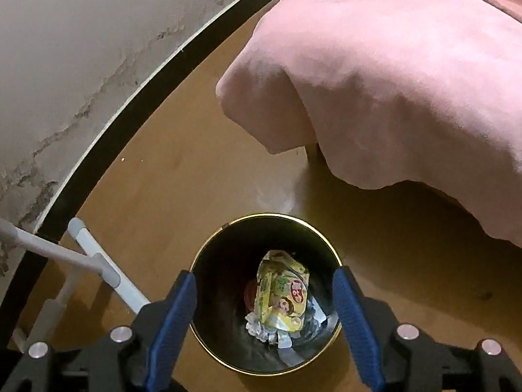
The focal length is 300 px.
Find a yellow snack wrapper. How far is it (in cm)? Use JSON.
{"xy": [281, 278], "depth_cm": 53.7}
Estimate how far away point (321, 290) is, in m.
0.549
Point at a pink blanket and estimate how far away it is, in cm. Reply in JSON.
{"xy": [410, 79], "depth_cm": 27.4}
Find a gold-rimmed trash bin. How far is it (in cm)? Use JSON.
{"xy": [225, 265], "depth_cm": 52.7}
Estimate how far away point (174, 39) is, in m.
0.907
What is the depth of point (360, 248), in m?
0.658
